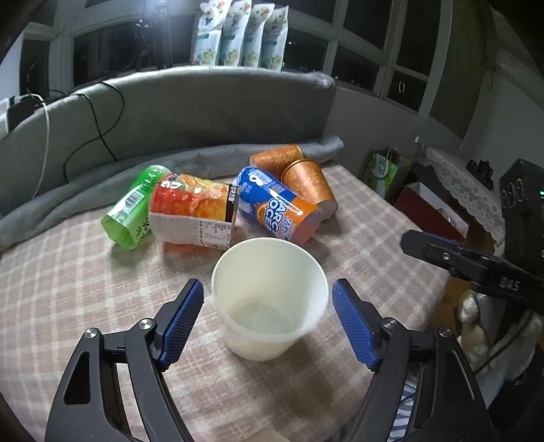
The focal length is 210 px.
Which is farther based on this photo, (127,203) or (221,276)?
(127,203)

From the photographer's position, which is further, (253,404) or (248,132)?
(248,132)

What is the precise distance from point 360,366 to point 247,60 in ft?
2.185

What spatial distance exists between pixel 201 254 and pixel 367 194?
0.342m

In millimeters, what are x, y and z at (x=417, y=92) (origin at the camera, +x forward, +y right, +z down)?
(1166, 1274, -1142)

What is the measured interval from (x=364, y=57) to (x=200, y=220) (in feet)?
6.029

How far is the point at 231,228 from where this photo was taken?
0.695ft

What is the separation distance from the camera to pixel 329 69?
43.77 inches

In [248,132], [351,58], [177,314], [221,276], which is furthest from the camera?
[351,58]

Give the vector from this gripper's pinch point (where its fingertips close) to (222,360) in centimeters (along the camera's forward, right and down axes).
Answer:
(3.1, -4.2, 9.0)

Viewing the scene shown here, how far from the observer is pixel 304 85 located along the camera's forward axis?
37.4 cm

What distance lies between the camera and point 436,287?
0.247 metres

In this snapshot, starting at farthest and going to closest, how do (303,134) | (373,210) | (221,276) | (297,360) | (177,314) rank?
1. (303,134)
2. (373,210)
3. (297,360)
4. (221,276)
5. (177,314)

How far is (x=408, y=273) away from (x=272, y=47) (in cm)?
62.3

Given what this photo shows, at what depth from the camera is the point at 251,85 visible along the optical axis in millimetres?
327

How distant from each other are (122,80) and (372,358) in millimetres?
417

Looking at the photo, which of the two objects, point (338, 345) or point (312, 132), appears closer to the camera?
point (338, 345)

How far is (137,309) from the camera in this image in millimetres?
181

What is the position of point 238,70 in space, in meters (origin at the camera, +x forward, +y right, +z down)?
(0.300, -0.054, -0.282)

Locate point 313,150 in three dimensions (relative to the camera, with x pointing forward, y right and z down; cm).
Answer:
(43.1, 9.9, -16.5)

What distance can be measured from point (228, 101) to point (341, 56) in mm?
1377

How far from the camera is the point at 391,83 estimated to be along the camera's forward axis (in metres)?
1.322

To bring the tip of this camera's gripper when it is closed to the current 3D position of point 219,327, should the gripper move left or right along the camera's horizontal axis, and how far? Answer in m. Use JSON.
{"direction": "left", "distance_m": 0.048}

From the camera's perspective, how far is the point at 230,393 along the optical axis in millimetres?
140

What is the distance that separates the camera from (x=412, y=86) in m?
1.178

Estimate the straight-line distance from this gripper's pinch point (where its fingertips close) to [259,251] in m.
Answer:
0.027

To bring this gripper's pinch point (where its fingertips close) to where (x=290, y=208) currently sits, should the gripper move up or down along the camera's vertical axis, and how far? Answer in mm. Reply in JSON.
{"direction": "up", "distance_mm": 55}
